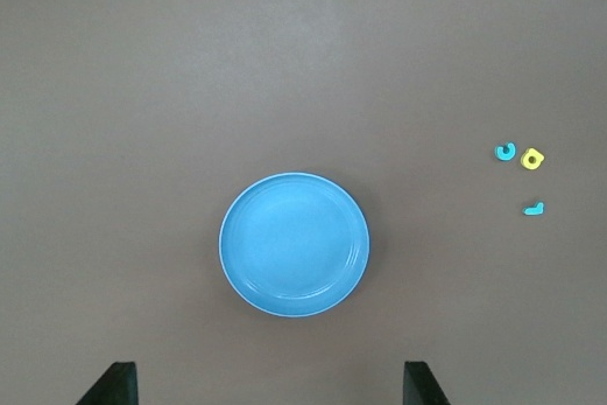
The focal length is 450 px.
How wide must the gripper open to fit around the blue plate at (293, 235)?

19.7 centimetres

